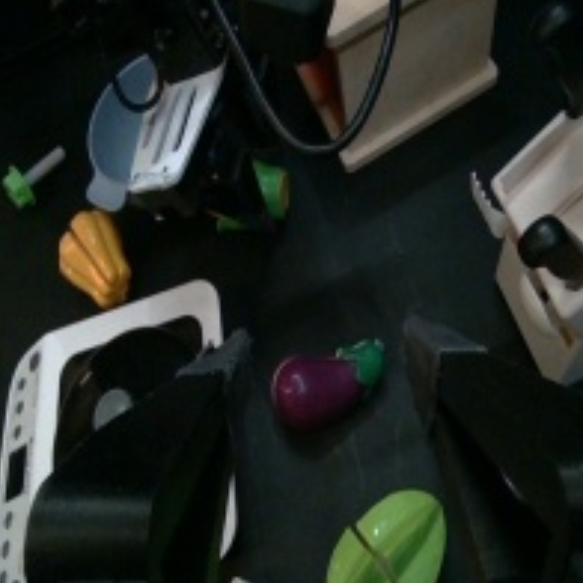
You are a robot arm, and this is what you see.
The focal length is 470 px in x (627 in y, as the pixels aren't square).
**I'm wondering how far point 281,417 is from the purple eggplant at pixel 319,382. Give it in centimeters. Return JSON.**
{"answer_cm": 4.3}

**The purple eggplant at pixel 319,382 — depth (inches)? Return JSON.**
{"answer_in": 12.1}

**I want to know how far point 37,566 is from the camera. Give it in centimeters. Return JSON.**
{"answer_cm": 7.1}

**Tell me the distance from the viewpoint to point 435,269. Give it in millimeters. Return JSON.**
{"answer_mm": 352}

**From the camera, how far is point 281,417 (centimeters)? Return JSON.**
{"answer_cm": 33.2}

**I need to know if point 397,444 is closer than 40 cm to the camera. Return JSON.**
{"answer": true}

